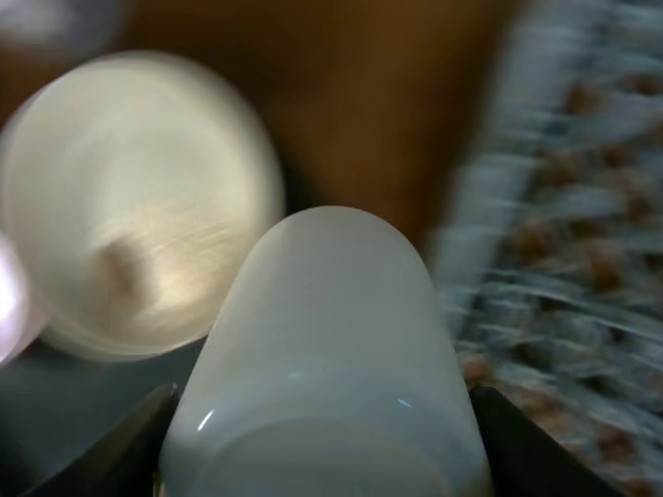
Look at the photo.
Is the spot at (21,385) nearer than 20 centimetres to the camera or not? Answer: No.
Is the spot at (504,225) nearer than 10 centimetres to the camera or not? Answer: No.
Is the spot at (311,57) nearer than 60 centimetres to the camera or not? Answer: Yes.
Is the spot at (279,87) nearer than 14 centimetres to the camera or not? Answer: No.
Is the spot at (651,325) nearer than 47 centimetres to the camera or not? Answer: Yes.
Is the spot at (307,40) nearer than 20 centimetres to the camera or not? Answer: No.
